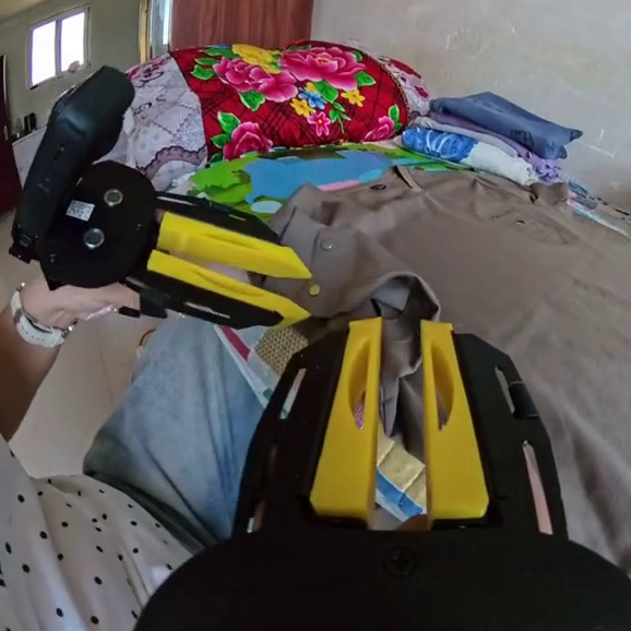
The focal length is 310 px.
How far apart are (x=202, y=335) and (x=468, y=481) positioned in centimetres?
46.3

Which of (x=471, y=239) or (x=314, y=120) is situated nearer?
(x=471, y=239)

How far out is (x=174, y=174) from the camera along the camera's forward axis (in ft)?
2.17

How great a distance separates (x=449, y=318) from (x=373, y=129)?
2.852 feet

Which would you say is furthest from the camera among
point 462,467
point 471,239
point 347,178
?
point 347,178

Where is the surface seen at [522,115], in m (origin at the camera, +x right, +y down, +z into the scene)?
(0.622, -0.677, 0.714)

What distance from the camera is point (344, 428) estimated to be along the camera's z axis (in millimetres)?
75

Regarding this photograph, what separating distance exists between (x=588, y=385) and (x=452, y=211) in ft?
1.24

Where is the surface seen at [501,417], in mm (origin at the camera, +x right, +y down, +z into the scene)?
(47, 27, 66)

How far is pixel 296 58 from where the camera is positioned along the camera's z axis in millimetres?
876

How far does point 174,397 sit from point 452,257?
1.435 ft

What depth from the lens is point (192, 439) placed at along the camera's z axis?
1.342 feet

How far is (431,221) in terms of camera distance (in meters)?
0.45

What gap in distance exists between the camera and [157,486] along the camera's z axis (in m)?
0.35

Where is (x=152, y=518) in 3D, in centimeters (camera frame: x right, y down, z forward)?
(-21.3, 23.3, 30.4)

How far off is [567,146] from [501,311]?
1.01 meters

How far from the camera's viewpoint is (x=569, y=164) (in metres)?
0.76

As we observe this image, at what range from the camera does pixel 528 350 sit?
0.24 meters

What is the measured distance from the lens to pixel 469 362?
0.276ft

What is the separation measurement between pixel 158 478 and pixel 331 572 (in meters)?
0.42

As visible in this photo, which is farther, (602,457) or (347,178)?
(347,178)

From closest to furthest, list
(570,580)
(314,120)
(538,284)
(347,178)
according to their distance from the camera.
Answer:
(570,580) → (538,284) → (347,178) → (314,120)

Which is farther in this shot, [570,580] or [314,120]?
[314,120]
